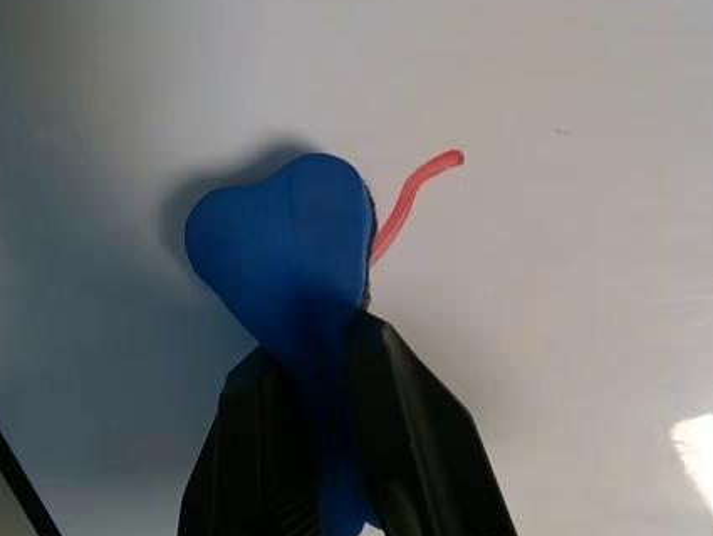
Is the distance from the camera to the short red stroke at (410, 197) greater than the distance to the eraser at (292, 259)? True or false? true
I want to know how far the spot at pixel (624, 51) is from the camera. roughly 0.145 m
I'm wondering how far the eraser at (292, 259) is from the short red stroke at (410, 197). roughly 0.036 m
Compare the spot at pixel (499, 441) with the spot at pixel (296, 304): which one is closer to the camera? the spot at pixel (296, 304)
Measure the spot at pixel (624, 51) to the spot at pixel (296, 304), straight line. roughly 0.088 m
With the spot at pixel (247, 269) as zero, what's the depth of the spot at pixel (708, 395)? roughly 0.031 m
Looking at this photo, what's the depth of the spot at pixel (108, 251)? roughly 0.156 m
